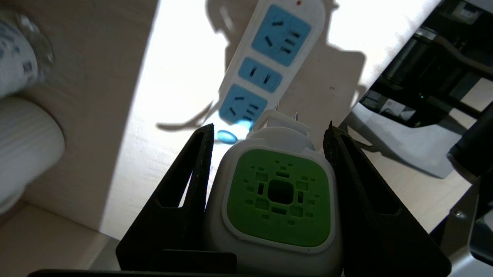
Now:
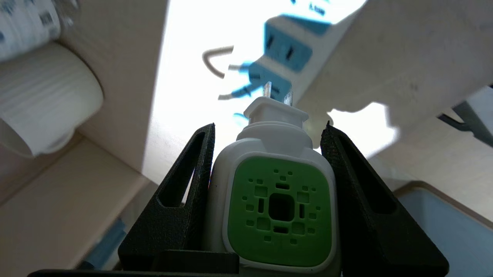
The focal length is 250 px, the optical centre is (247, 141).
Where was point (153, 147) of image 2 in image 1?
[118, 192]
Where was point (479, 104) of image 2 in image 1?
[378, 128]
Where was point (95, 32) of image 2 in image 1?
[67, 82]
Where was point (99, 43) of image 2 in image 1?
[69, 91]
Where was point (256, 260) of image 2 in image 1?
on the gripper
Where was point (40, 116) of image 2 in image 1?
[3, 163]
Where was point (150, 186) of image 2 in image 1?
[113, 243]
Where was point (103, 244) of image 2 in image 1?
out of view
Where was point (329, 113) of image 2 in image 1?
hidden
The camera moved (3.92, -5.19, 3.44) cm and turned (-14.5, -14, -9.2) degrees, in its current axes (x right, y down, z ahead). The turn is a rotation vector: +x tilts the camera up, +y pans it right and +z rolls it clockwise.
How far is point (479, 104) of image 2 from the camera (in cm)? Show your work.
In image 1: (378, 128)
Lens distortion: small
Without the rotation = (378, 128) rotated by (14.5, 14, 9.2) degrees = (483, 86)
Shift in y = 86 - 104 = -18 px
Pixels from centre = 86 - 141 = -55 px
Depth = (focal length · move down - pixels from centre · move ahead) / shift = (250 · (-5.19) - (-55) · 3.44) / (-18) = (-1297.5 - (-189.2)) / (-18) = -1108.3 / (-18) = 61.6 cm
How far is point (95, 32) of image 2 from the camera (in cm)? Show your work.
In image 1: (67, 82)
Lens distortion: small
Without the rotation = (67, 82) rotated by (14.5, 14, 9.2) degrees = (150, -1)
Shift in x = 150 - 95 = 55 px
Pixels from centre = 150 - 247 = -97 px
Depth = (focal length · move right - pixels from centre · move ahead) / shift = (250 · 3.92 - (-97) · 3.44) / 55 = (980 - (-333.68)) / 55 = 1313.68 / 55 = 23.9 cm
